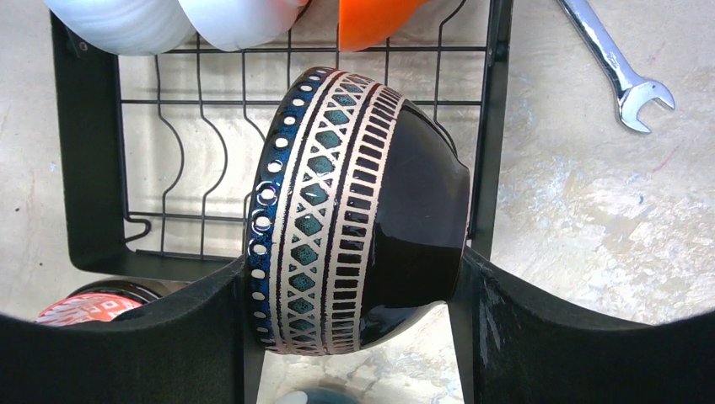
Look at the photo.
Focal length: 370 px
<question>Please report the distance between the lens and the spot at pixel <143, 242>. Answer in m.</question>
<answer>About 0.327 metres</answer>
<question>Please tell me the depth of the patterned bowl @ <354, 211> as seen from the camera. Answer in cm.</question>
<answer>About 9.8 centimetres</answer>
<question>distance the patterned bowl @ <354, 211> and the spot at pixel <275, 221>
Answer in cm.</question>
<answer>About 2.1 centimetres</answer>
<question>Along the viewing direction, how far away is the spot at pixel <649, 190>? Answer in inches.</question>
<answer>About 10.5 inches</answer>
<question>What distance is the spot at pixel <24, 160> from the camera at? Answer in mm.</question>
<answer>About 331 millimetres</answer>
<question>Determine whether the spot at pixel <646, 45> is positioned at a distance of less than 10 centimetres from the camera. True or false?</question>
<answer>False</answer>
